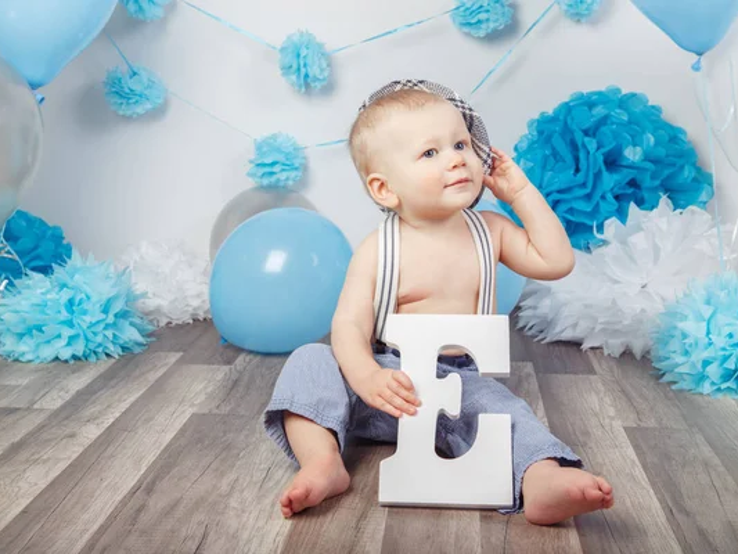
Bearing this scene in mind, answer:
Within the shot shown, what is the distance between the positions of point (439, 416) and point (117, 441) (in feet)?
1.79

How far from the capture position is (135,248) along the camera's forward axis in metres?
2.67

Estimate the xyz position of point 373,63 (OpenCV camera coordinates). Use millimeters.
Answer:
(11, -588, 2674)

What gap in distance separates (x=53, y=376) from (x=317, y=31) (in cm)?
121

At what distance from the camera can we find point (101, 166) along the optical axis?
279 centimetres

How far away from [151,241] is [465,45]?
1.02m

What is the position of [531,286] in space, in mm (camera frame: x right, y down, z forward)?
(406, 23, 2448)

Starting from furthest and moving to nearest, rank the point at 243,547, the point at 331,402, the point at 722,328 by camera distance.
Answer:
the point at 722,328 > the point at 331,402 > the point at 243,547

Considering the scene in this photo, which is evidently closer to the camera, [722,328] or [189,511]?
[189,511]

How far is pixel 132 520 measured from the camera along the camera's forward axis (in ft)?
4.30

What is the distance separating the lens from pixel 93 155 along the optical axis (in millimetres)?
2781

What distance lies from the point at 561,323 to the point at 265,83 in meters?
1.09

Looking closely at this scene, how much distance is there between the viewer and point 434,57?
8.69 ft

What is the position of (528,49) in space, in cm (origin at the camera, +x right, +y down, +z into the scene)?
(43, -61, 262)

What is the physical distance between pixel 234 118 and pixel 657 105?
3.75 feet

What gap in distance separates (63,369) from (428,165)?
1.03 meters

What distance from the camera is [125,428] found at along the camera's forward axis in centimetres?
169

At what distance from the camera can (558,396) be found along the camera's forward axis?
6.10 feet

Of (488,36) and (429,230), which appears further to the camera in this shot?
(488,36)

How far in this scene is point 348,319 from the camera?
1.51 metres

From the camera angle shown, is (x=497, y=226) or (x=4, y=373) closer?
(x=497, y=226)

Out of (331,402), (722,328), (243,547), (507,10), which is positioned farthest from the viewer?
(507,10)

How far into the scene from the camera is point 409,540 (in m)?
1.25
